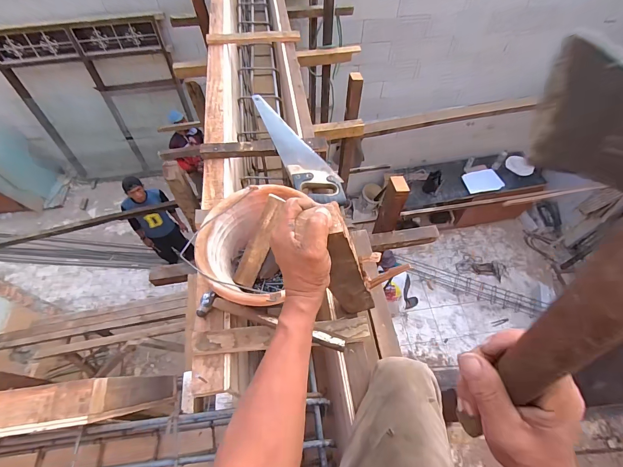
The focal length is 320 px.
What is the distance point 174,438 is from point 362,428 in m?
0.59

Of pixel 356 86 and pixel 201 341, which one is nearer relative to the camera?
pixel 201 341

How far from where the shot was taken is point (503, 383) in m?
0.24

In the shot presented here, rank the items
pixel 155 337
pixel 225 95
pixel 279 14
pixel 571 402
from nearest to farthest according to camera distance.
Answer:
1. pixel 571 402
2. pixel 225 95
3. pixel 279 14
4. pixel 155 337

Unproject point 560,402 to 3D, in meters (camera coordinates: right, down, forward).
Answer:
(0.176, 0.119, 0.227)

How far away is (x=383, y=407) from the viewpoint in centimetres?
51.9

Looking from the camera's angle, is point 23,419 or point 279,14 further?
point 279,14

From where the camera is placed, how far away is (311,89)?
272.4 centimetres

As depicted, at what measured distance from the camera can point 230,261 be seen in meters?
0.69

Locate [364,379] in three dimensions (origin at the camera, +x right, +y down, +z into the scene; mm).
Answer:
(98, 272, 599)

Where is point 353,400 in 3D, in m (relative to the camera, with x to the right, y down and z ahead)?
(0.075, 0.301, 0.578)

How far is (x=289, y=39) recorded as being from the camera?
117.9cm

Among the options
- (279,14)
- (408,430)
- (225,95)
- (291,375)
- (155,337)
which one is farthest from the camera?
(155,337)

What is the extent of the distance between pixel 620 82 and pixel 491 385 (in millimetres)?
209

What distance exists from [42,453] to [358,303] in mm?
931

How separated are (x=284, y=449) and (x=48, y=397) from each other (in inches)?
19.53

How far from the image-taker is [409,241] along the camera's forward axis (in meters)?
1.24

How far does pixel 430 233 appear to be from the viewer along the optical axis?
121.1 centimetres

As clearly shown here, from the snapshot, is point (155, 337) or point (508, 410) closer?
point (508, 410)

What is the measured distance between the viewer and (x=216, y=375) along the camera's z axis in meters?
0.58

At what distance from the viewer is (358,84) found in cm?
145.5

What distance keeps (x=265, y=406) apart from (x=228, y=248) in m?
0.42

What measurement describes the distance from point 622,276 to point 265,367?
30.1cm
